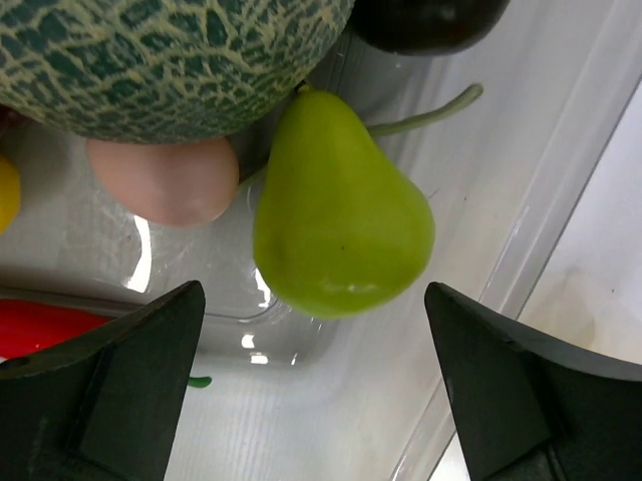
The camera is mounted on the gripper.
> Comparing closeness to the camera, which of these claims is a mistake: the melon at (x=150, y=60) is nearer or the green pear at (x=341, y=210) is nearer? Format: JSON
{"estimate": "the green pear is nearer"}
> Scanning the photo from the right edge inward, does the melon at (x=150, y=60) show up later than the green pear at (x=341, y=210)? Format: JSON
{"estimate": "yes"}
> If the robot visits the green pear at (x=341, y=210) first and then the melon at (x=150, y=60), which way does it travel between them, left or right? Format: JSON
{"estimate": "left"}
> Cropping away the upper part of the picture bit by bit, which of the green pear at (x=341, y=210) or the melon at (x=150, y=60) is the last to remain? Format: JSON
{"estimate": "the green pear"}
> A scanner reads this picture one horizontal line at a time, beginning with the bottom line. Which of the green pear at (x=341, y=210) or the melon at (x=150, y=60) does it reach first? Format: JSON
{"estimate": "the green pear"}
